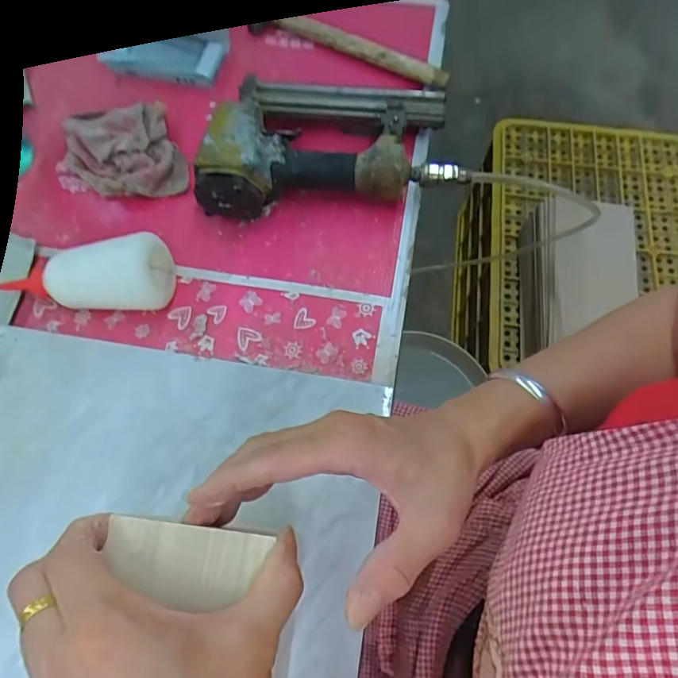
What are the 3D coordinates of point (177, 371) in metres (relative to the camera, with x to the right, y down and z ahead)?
(-0.136, 0.028, 0.404)

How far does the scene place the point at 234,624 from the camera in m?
0.207

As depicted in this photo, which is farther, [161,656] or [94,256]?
[94,256]

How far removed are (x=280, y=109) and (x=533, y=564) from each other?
0.466 metres

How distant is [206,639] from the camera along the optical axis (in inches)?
7.78

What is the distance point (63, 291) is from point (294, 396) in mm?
215

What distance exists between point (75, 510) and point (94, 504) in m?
0.014

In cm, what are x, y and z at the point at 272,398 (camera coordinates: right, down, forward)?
(-5.5, 5.0, 39.6)

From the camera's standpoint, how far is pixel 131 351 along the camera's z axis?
0.411 meters

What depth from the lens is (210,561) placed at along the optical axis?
24.3cm

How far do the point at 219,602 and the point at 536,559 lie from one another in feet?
0.499

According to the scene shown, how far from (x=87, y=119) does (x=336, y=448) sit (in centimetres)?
47.6

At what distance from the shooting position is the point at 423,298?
1.125m

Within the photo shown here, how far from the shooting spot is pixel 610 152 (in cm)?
100.3

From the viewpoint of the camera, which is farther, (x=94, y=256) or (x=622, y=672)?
(x=94, y=256)

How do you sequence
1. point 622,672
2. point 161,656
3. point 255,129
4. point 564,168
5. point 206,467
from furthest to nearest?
point 564,168 → point 255,129 → point 206,467 → point 161,656 → point 622,672

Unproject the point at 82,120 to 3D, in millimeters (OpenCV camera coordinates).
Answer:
(-270, -230, 504)

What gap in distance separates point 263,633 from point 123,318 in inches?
12.60

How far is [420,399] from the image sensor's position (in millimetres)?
831

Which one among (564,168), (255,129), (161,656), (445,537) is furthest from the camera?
(564,168)

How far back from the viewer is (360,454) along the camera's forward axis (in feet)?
0.787

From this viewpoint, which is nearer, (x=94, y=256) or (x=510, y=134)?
(x=94, y=256)

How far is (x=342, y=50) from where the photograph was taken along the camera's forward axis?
0.555 m
